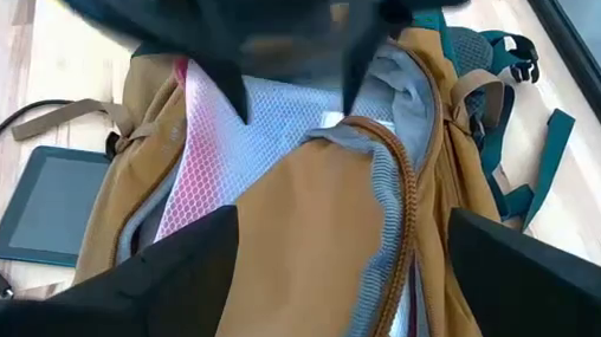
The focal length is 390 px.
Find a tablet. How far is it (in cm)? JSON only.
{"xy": [44, 221], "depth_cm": 35.3}
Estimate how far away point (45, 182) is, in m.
0.37
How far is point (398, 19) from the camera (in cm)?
20.3
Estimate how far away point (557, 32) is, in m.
0.48
